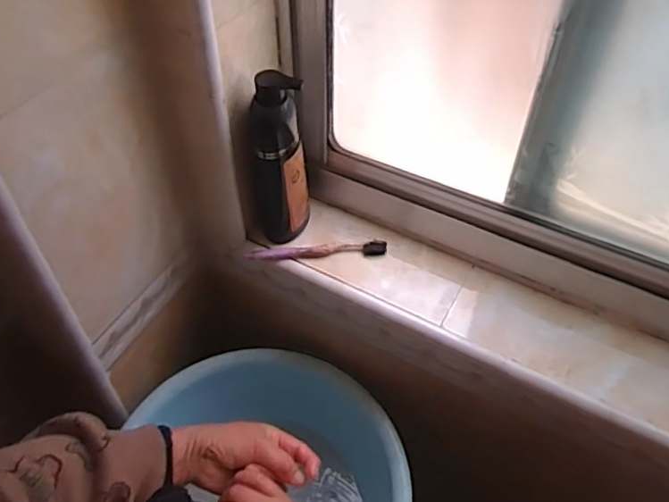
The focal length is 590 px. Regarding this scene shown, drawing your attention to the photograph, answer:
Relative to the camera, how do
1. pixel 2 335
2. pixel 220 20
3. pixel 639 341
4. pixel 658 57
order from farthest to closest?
pixel 2 335 → pixel 639 341 → pixel 220 20 → pixel 658 57

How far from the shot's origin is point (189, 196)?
739mm

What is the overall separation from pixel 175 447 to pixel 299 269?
0.27m

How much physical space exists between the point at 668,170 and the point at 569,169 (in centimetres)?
9.0

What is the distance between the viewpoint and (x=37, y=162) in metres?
0.53

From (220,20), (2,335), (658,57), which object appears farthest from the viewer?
(2,335)

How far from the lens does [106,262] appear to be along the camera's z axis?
25.48 inches

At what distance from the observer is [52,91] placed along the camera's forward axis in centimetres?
51.4

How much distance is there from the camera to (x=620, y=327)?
0.66 metres

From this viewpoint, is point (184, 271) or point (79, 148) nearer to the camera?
point (79, 148)

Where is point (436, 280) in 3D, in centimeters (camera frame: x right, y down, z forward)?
(12.6, 3.7, 73.2)

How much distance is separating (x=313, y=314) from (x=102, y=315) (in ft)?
0.90

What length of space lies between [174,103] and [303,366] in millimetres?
395

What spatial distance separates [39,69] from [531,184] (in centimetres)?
50.8

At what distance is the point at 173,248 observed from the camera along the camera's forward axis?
2.520 ft

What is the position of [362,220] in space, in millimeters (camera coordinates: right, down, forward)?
(37, -41, 789)

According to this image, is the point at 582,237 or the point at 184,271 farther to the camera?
the point at 184,271

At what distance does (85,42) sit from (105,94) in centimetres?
5.5

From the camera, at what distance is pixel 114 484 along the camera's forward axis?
1.555 feet

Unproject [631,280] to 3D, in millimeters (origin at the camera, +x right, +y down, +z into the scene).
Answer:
(344, 34, 690)

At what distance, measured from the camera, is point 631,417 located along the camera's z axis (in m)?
0.60

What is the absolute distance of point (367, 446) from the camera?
30.28 inches

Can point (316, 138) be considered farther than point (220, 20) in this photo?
Yes
